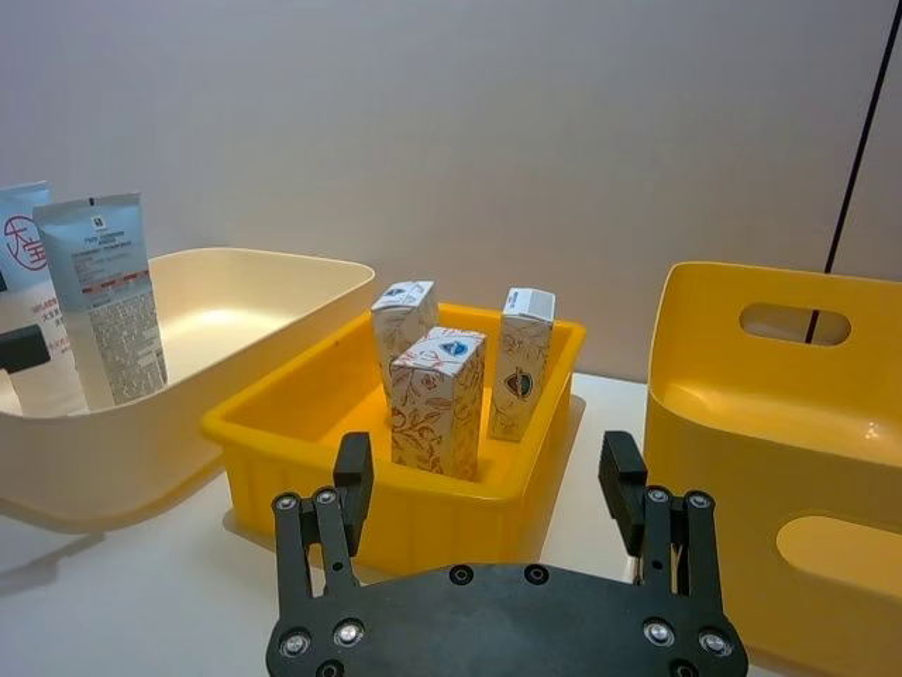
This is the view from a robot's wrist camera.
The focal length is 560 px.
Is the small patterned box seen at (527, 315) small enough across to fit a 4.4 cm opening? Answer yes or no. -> Yes
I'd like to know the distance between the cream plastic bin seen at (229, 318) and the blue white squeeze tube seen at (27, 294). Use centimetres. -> 25.9 cm
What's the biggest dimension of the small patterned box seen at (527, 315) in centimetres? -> 11.0 cm
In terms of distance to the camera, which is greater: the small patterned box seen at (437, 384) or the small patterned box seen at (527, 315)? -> The small patterned box seen at (527, 315)
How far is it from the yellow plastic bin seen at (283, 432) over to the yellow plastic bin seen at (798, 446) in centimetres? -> 28.8 cm
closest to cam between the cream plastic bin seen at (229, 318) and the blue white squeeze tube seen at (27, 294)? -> The blue white squeeze tube
